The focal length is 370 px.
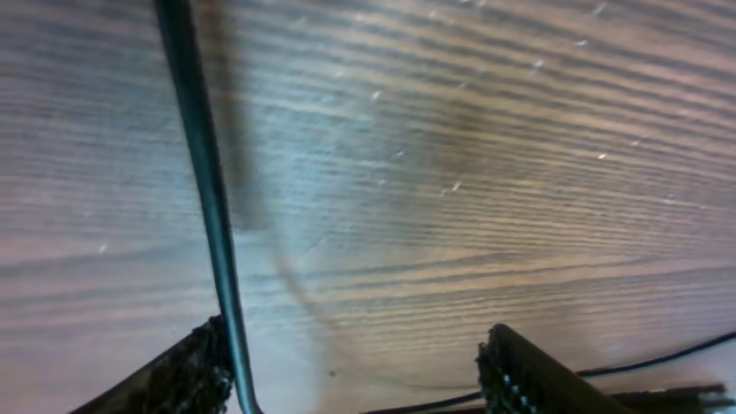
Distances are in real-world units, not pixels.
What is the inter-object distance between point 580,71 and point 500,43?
0.023m

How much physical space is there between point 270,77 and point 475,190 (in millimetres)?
65

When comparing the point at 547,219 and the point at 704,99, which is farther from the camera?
the point at 547,219

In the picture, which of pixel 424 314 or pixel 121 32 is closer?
pixel 121 32

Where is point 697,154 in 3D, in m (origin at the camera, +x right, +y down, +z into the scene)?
(0.101, -0.015, 0.112)

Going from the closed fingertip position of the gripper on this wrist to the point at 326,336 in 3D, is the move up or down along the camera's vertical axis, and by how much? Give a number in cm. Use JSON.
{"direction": "down", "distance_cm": 2.2}

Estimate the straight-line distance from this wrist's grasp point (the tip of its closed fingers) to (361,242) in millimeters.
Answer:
33

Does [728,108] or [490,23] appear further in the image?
[728,108]

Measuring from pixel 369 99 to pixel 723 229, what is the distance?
6.33 inches

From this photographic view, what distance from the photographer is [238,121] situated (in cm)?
8.0

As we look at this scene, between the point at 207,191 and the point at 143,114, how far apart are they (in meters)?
0.023

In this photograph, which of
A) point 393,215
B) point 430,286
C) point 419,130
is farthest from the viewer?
point 430,286

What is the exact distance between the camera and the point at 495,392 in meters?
0.089

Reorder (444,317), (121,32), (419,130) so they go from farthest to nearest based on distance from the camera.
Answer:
(444,317) > (419,130) > (121,32)

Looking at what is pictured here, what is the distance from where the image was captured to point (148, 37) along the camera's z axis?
2.58 inches

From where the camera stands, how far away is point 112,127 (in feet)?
0.251

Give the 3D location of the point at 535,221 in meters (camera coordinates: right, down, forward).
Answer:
(0.057, 0.005, 0.124)

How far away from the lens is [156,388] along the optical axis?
0.062 m

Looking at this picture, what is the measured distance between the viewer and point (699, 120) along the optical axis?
101 millimetres

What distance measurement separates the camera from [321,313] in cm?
14.7

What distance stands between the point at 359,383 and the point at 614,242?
0.150 metres

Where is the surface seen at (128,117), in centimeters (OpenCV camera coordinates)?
(-4.8, -1.8, 7.6)

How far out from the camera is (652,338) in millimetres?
235

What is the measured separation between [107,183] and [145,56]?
0.116ft

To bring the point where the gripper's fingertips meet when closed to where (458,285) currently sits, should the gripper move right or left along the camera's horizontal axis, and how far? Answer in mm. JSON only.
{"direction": "right", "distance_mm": 37}

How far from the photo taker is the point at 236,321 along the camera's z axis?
4.56 inches

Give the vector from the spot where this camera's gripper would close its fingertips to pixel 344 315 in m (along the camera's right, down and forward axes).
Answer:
(-0.008, 0.010, 0.056)
